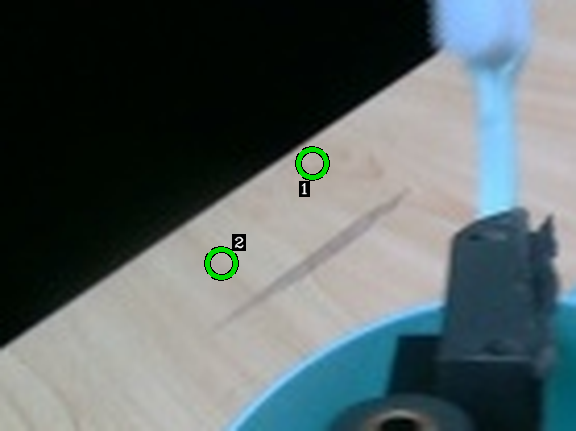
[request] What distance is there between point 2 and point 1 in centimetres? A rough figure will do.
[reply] That's roughly 6 centimetres.
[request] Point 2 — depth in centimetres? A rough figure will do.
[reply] It's about 37 centimetres away.
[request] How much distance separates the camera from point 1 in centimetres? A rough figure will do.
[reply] About 40 centimetres.
